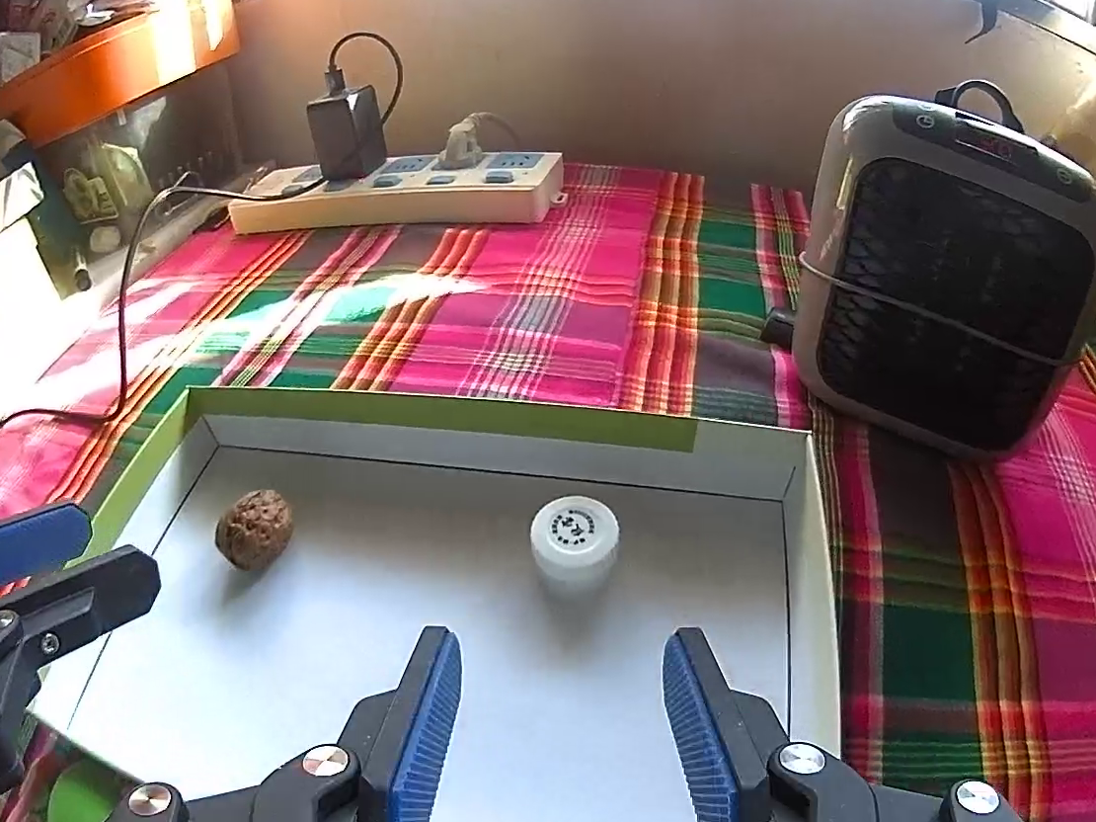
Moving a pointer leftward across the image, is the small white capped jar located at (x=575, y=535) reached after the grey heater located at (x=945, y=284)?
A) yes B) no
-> A
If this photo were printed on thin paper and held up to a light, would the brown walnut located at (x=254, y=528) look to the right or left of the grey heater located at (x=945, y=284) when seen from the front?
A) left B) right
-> A
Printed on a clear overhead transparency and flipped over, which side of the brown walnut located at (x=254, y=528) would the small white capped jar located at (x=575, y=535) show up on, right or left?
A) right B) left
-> B
